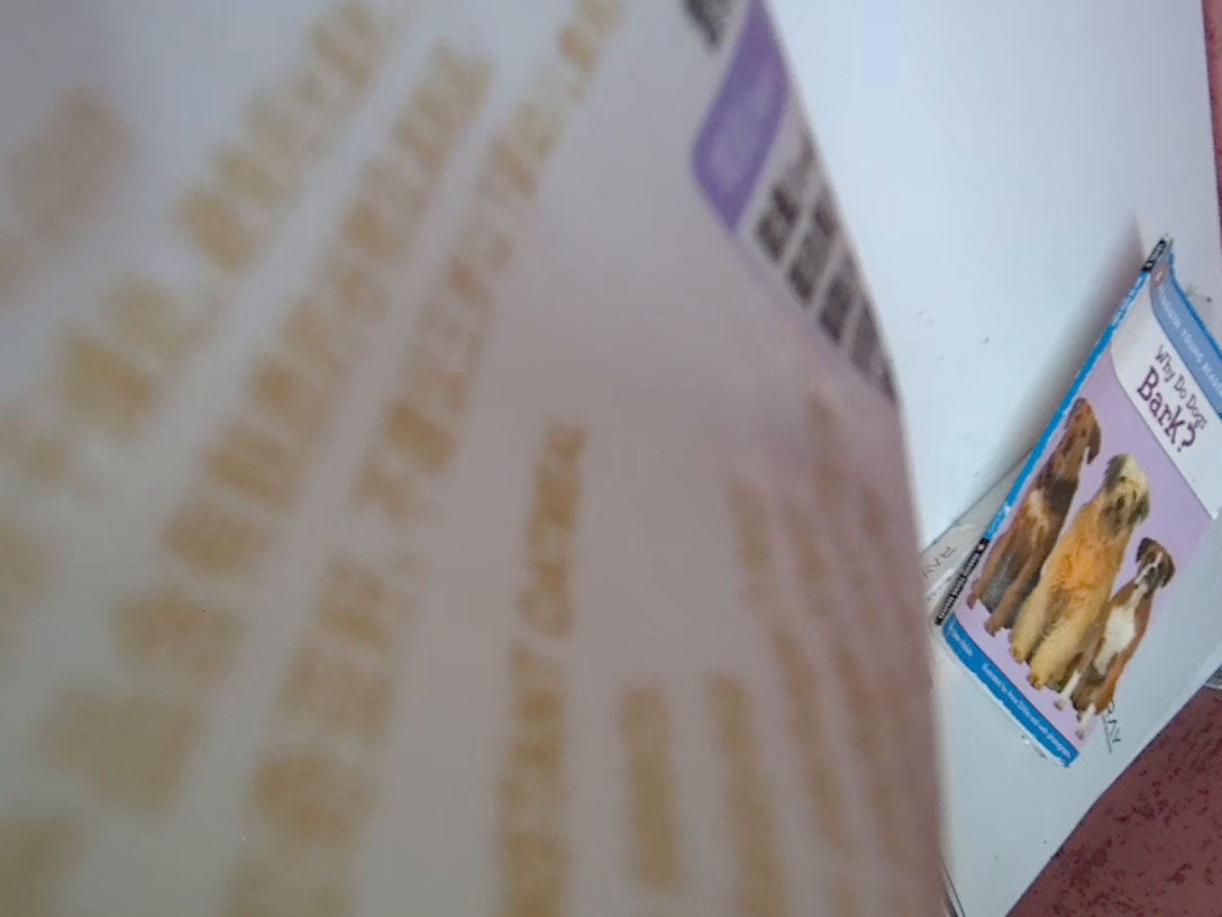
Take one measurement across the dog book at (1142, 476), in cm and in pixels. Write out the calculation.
Physical span ≈ 23.0 cm
Edge pixels: (1006, 709), (1219, 348)
Span in the image = √((1219 - 1006)² + (709 - 348)²) = 419 px
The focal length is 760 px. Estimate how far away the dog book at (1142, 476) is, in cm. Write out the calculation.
Distance from the camera = focal length · physical span / span in the image = 760 · 23.0 / 419 = 41.7 cm
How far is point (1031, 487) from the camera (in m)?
0.382
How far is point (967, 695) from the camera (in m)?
0.402
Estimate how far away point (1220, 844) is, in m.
0.525
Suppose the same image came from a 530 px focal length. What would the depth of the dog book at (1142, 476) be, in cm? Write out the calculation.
Distance from the camera = focal length · physical span / span in the image = 530 · 23.0 / 419 = 29.1 cm
